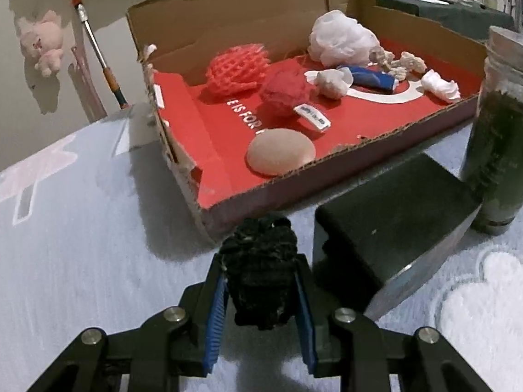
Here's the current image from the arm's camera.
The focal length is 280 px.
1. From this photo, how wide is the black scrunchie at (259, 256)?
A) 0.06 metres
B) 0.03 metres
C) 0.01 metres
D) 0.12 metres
B) 0.03 metres
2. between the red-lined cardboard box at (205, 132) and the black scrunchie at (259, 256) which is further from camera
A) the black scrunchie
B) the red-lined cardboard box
B) the red-lined cardboard box
